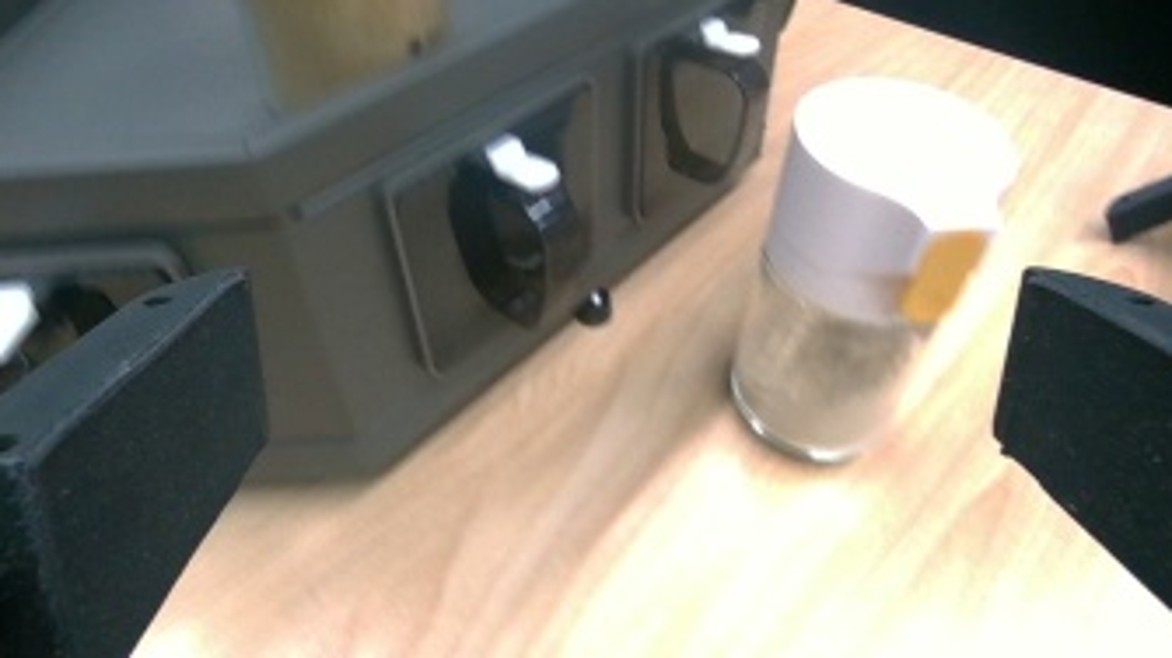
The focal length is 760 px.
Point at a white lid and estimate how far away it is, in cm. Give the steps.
Position in the image: (844, 201)
Edge pixels: (781, 176), (1000, 224)
Size in the image = sqrt((1000 - 781)^2 + (224 - 176)^2) = 224 px
Actual size: about 5.4 cm
Depth = focal length * actual size / size in the image = 760 * 5.4 / 224 = 18.3 cm
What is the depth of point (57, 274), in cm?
16.6
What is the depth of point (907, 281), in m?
0.191
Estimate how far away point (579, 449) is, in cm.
26.3
